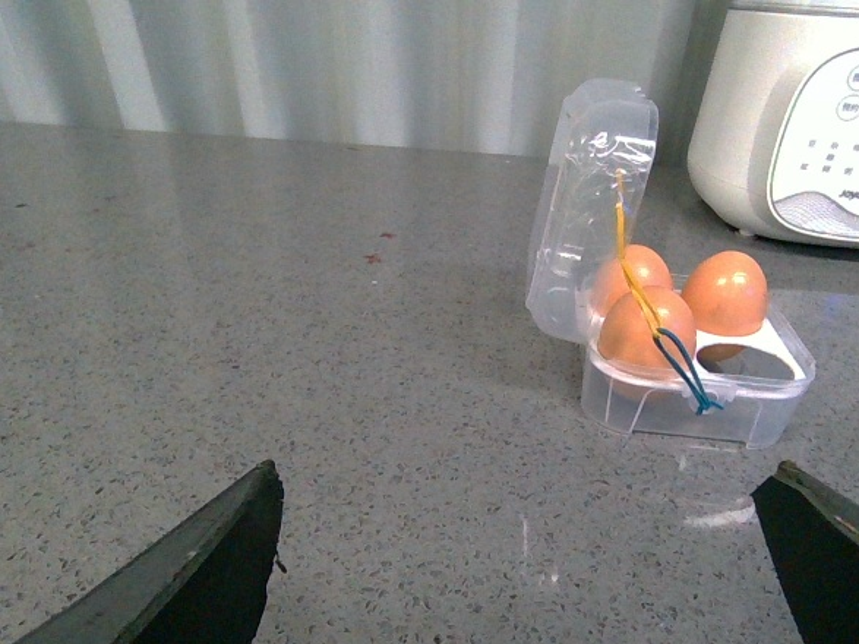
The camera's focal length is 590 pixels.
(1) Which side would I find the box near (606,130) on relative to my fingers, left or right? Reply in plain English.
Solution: Right, I think.
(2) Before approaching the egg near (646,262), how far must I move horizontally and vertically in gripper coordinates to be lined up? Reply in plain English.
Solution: Go 7.9 centimeters right and 3.3 centimeters down.
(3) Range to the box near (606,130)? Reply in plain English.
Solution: Its depth is about 22.4 centimeters.
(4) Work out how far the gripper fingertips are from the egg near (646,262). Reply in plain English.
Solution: roughly 21.3 centimeters
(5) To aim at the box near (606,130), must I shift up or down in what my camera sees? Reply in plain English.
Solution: Move up in the image.
